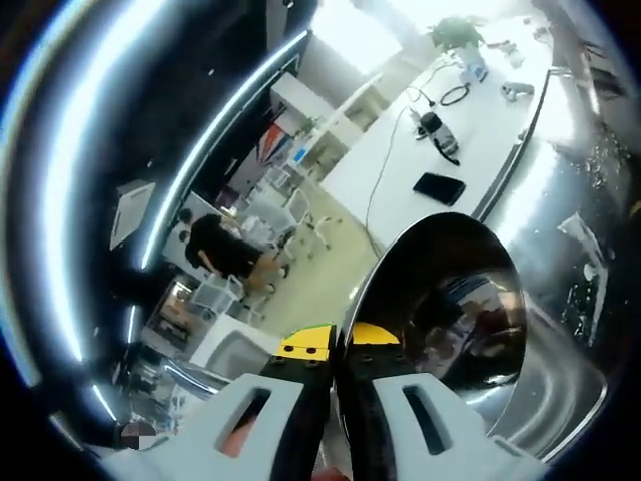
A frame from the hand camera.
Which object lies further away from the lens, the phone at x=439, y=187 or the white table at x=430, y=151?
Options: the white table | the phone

the white table

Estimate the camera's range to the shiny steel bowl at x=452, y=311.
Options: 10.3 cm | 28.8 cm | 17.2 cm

17.2 cm

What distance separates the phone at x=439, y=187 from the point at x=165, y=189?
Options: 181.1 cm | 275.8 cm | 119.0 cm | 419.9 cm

419.9 cm

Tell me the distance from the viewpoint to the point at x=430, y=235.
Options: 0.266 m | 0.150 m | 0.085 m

0.150 m

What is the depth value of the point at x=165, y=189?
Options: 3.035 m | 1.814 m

3.035 m

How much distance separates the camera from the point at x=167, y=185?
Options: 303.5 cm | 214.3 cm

303.5 cm

